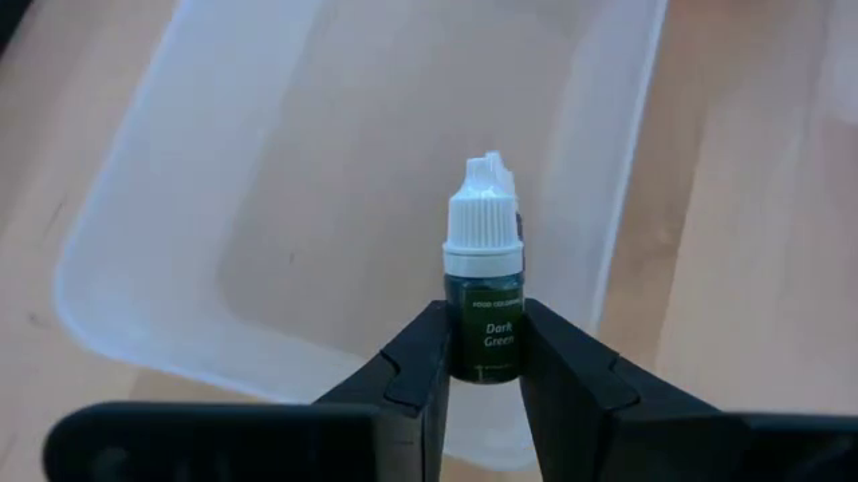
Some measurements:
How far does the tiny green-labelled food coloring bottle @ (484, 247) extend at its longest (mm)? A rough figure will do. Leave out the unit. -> 49
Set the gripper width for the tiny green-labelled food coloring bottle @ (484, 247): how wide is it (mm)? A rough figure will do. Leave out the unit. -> 17
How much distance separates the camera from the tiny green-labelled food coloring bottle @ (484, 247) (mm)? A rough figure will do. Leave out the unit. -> 92
